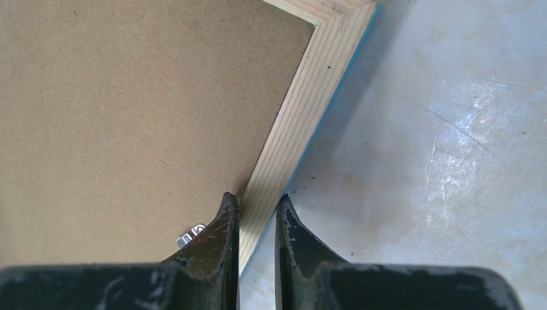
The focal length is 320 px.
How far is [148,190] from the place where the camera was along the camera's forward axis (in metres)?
0.184

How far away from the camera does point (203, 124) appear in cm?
15.6

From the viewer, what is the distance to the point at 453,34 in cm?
11.0

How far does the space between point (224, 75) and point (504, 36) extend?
10.6 centimetres

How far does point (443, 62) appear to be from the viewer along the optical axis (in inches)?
4.47

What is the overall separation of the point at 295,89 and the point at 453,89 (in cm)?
5.9

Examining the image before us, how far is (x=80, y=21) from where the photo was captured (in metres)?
0.159

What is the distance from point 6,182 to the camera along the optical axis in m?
0.228

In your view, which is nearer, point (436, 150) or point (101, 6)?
point (436, 150)

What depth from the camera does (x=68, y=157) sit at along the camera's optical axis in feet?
0.645

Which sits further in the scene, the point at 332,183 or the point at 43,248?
the point at 43,248

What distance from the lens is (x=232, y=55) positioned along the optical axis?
138 mm

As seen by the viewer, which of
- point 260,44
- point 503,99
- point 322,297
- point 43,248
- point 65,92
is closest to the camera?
point 322,297

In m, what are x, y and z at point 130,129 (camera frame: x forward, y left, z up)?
(0.172, 0.078, 0.014)

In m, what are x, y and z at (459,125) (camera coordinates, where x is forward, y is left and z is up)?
(0.119, -0.070, 0.011)

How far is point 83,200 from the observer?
8.10 inches

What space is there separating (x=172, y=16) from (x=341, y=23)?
0.076 m

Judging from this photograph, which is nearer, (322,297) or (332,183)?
(322,297)

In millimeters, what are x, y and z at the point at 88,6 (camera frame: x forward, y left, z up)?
(154, 92, 73)

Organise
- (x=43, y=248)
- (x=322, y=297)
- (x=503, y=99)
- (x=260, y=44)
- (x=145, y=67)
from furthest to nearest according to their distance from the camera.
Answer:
(x=43, y=248)
(x=145, y=67)
(x=260, y=44)
(x=503, y=99)
(x=322, y=297)

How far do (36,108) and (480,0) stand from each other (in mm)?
232

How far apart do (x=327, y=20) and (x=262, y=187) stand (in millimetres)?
75

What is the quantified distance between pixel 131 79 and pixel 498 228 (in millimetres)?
180
